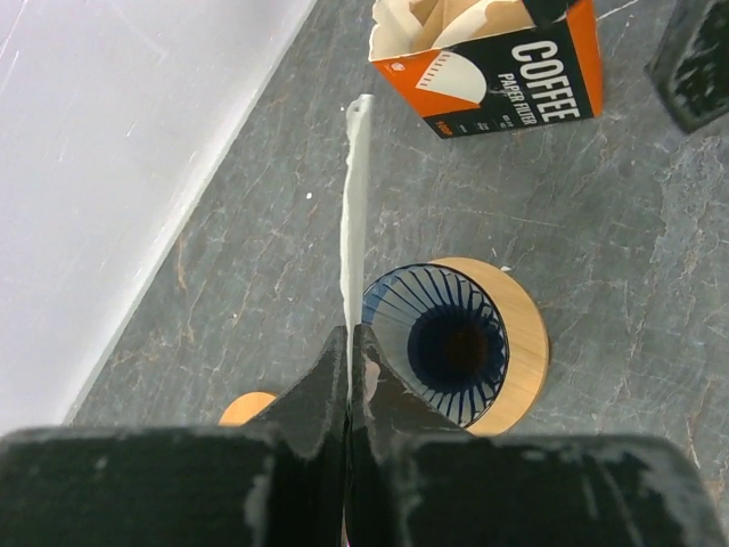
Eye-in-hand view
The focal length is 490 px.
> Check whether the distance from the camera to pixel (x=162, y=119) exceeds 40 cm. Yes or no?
yes
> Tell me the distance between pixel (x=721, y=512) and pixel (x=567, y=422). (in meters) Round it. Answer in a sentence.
Pixel (x=721, y=512) and pixel (x=567, y=422) sit about 0.10 m from each other.
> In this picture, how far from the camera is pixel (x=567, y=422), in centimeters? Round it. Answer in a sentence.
Measured from the camera, pixel (x=567, y=422) is 36 cm away.
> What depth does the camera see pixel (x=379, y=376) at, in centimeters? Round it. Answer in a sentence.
Measured from the camera, pixel (x=379, y=376) is 10 cm away.
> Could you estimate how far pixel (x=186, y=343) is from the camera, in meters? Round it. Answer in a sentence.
The range from the camera to pixel (x=186, y=343) is 0.58 m.
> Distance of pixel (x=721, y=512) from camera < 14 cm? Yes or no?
no
